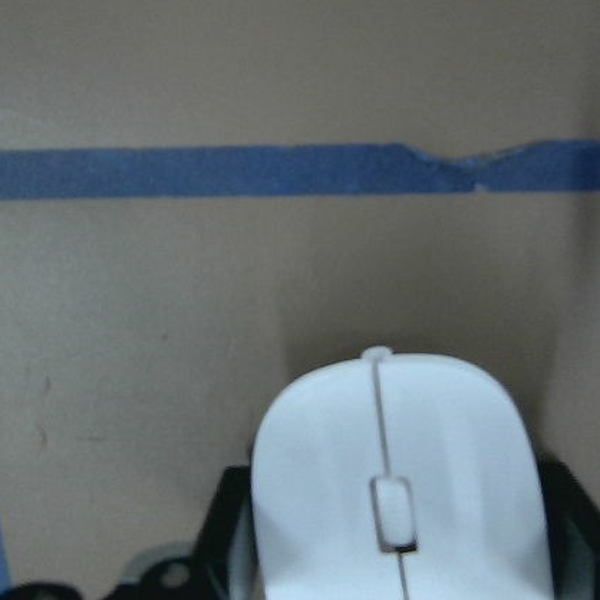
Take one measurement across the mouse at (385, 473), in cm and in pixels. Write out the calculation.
Actual span ≈ 5.6 cm
Edge pixels: (251, 473), (536, 473)
Apparent span = 536 - 251 = 285 px
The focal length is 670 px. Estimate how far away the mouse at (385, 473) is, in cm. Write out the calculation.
Depth = focal length * actual span / apparent span = 670 * 5.6 / 285 = 13.2 cm
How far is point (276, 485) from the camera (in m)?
0.134
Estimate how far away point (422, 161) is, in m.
0.130
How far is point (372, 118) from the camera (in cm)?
12.8
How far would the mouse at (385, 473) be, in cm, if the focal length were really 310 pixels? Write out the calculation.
Depth = focal length * actual span / apparent span = 310 * 5.6 / 285 = 6.1 cm
